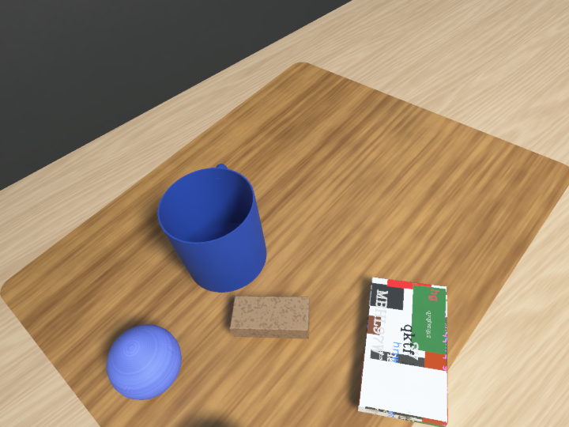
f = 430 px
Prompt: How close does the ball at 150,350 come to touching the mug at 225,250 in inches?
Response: 2.4 inches

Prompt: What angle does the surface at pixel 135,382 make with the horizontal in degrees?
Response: 52°

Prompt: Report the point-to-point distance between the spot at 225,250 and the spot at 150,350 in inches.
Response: 4.2 inches

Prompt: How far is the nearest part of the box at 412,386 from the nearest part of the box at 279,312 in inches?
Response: 2.1 inches

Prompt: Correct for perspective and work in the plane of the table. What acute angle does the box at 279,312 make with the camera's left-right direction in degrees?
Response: 4°

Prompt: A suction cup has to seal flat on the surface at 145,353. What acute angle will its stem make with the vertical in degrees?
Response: 24°

